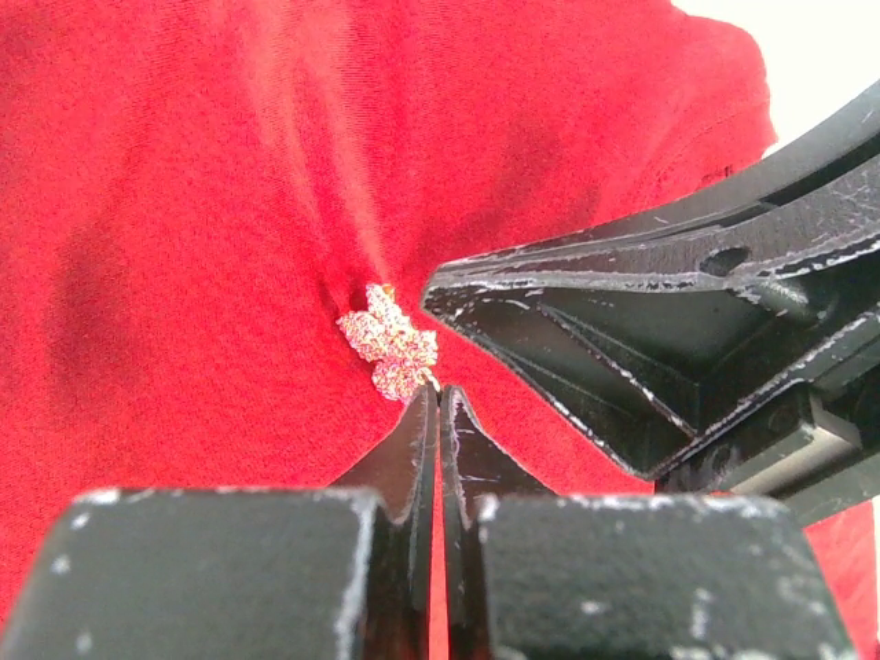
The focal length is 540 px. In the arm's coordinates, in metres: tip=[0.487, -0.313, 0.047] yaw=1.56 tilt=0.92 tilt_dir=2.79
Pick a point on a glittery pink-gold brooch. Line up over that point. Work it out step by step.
Glittery pink-gold brooch: pixel (382, 336)
Going straight down, the gripper lands at: (404, 385)
Offset right in the image ≈ -0.009 m
Offset up in the image ≈ 0.017 m
Image right, in the arm's axes = (cos(yaw), sin(yaw)) = (cos(1.56), sin(1.56)) = (0.011, 1.000)
Image up, in the arm's axes = (-sin(yaw), cos(yaw)) = (-1.000, 0.011)
Move = offset right × image right + offset up × image up = -0.009 × (0.011, 1.000) + 0.017 × (-1.000, 0.011) = (-0.017, -0.009) m
Target = tip + move = (0.487, -0.313) + (-0.017, -0.009) = (0.470, -0.322) m
Length of the move = √((-0.017)² + (-0.009)²) = 0.019 m
Lined up before the move (within 0.02 m)? 0.019 < 0.02, so yes
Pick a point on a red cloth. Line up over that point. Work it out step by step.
Red cloth: pixel (222, 164)
Going straight down, the gripper lands at: (404, 385)
Offset right in the image ≈ -0.055 m
Offset up in the image ≈ 0.065 m
Image right, in the arm's axes = (cos(yaw), sin(yaw)) = (cos(1.56), sin(1.56)) = (0.011, 1.000)
Image up, in the arm's axes = (-sin(yaw), cos(yaw)) = (-1.000, 0.011)
Move = offset right × image right + offset up × image up = -0.055 × (0.011, 1.000) + 0.065 × (-1.000, 0.011) = (-0.066, -0.054) m
Target = tip + move = (0.487, -0.313) + (-0.066, -0.054) = (0.421, -0.367) m
Length of the move = √((-0.066)² + (-0.054)²) = 0.085 m
Lined up before the move (within 0.02 m)? 0.085 ≥ 0.02, so no
